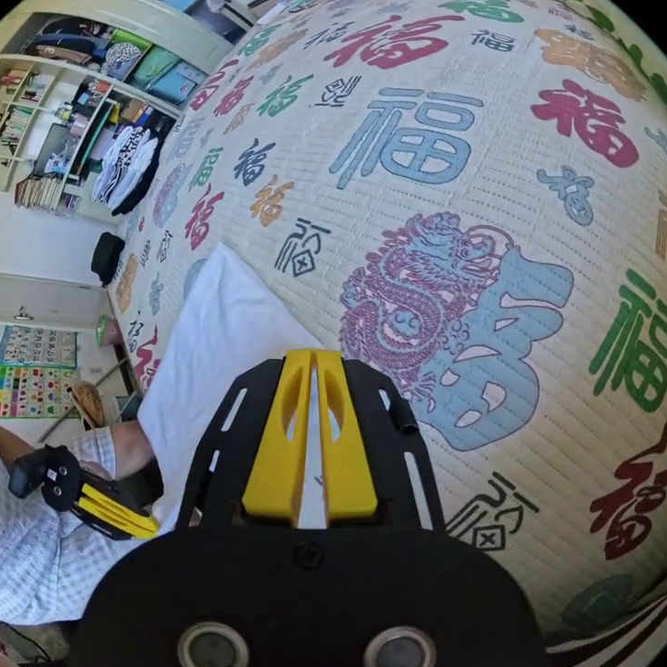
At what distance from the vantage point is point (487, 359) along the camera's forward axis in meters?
0.165

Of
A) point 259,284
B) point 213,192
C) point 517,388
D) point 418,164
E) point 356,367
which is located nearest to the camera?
point 356,367

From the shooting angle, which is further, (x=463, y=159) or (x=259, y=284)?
(x=259, y=284)

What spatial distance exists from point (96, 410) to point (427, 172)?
1364 mm

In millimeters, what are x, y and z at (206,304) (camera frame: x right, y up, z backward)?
(-174, 42, -326)

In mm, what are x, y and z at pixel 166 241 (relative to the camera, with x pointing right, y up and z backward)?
(-331, 194, -433)

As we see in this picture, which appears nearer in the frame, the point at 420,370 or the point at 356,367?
the point at 356,367

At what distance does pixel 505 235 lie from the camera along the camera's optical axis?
0.533 ft

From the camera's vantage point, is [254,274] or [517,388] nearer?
[517,388]

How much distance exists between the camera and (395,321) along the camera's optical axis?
200mm

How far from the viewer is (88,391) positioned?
0.823 meters

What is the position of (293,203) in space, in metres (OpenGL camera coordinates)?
(-0.041, 0.143, -0.263)

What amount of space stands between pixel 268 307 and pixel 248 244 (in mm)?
92

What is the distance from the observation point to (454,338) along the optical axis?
6.97 inches

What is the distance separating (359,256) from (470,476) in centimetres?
19.9

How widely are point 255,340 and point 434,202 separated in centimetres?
22.1

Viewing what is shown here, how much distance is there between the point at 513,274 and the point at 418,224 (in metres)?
0.084

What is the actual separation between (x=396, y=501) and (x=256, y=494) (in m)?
0.037

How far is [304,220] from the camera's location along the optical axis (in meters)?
0.252

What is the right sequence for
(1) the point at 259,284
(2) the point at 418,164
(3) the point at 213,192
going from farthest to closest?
1. (3) the point at 213,192
2. (1) the point at 259,284
3. (2) the point at 418,164

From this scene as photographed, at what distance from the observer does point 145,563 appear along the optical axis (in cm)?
3.0

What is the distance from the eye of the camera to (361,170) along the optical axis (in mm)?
225

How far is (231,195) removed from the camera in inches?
12.79
